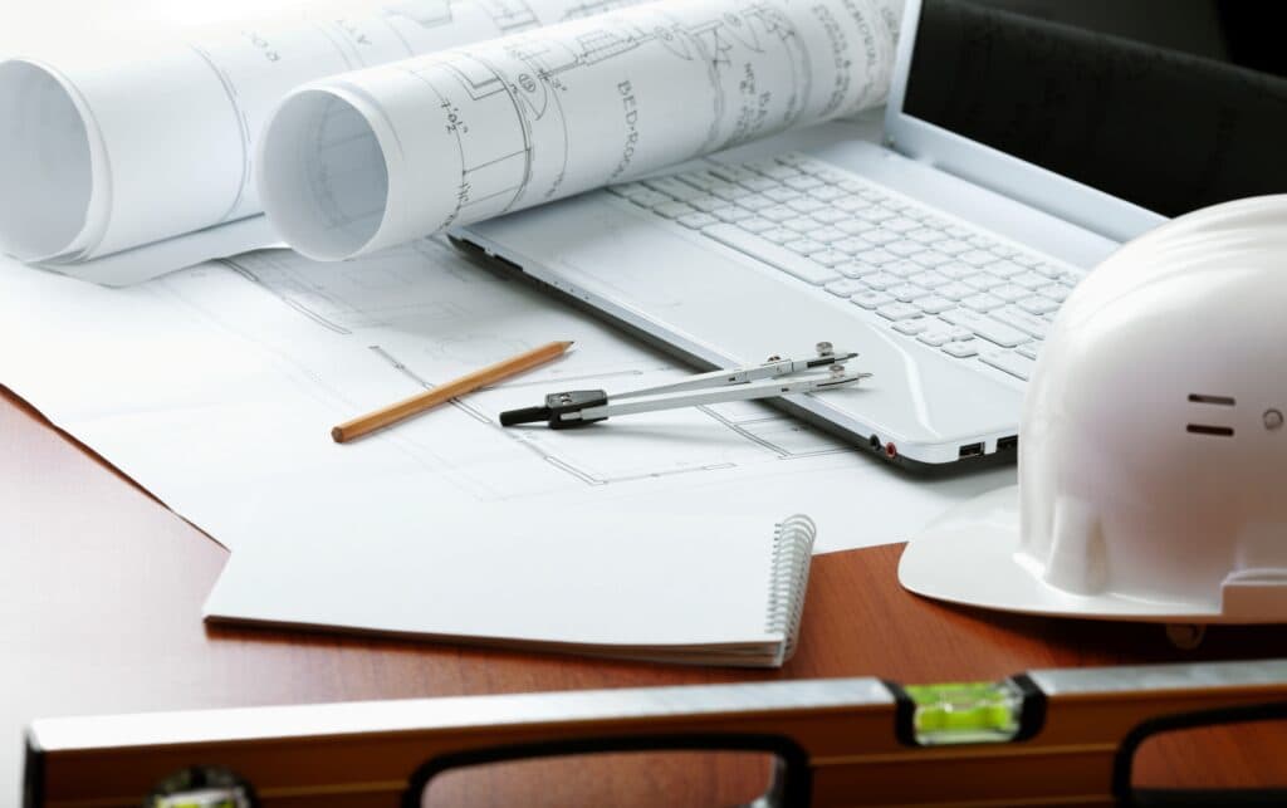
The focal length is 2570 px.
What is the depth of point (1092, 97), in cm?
132.7
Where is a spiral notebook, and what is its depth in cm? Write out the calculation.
Pixel: (539, 584)
Endpoints: (220, 579), (802, 589)
Size in pixels = √((802 - 220)² + (589 - 579)²) = 582 px
Real size ≈ 23.1 cm
Distance from the camera = focal length × real size / size in pixels = 2570 × 23.1 / 582 = 102.0 cm
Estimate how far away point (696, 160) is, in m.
1.44
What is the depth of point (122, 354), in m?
1.21
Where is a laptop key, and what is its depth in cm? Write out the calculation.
Pixel: (771, 254)
Endpoints: (705, 228), (838, 279)
Size in pixels = √((838 - 705)² + (279 - 228)²) = 142 px
Real size ≈ 7.2 cm
Distance from the camera = focal length × real size / size in pixels = 2570 × 7.2 / 142 = 130.3 cm
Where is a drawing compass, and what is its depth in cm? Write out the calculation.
Pixel: (696, 391)
Endpoints: (500, 420), (869, 373)
Size in pixels = √((869 - 500)² + (420 - 373)²) = 372 px
Real size ≈ 16.8 cm
Distance from the camera = focal length × real size / size in pixels = 2570 × 16.8 / 372 = 116.1 cm
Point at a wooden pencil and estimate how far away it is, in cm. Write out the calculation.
Pixel: (446, 391)
Endpoints: (331, 435), (571, 342)
Size in pixels = √((571 - 331)² + (435 - 342)²) = 257 px
Real size ≈ 11.7 cm
Distance from the camera = focal length × real size / size in pixels = 2570 × 11.7 / 257 = 117.0 cm
